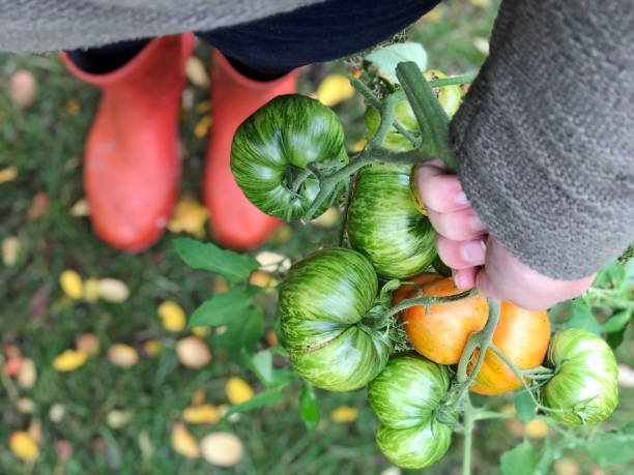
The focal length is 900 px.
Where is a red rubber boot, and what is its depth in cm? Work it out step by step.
Position in the image: (136, 145)
Edges: (121, 248), (150, 41)
Size in pixels = sqrt((150 - 121)^2 + (248 - 41)^2) = 209 px
Physical size ≈ 23.3 cm
Distance = focal length * physical size / size in pixels = 900 * 23.3 / 209 = 100.3 cm
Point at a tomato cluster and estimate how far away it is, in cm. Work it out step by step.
Position in the image: (399, 248)
Edges: (243, 124), (564, 422)
Size in pixels = sqrt((564 - 243)^2 + (422 - 124)^2) = 438 px
Physical size ≈ 27.2 cm
Distance = focal length * physical size / size in pixels = 900 * 27.2 / 438 = 55.9 cm
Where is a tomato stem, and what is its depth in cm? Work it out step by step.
Position in the image: (427, 112)
Edges: (404, 62), (454, 171)
Size in pixels = sqrt((454 - 404)^2 + (171 - 62)^2) = 120 px
Physical size ≈ 6.2 cm
Distance = focal length * physical size / size in pixels = 900 * 6.2 / 120 = 46.5 cm
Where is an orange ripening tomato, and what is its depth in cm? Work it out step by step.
Position in the image: (514, 346)
Edges: (483, 393), (542, 310)
Size in pixels = sqrt((542 - 483)^2 + (393 - 310)^2) = 102 px
Physical size ≈ 6.3 cm
Distance = focal length * physical size / size in pixels = 900 * 6.3 / 102 = 55.6 cm
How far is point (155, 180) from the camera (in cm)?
101.4
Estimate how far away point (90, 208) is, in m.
1.026
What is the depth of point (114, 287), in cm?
102.7
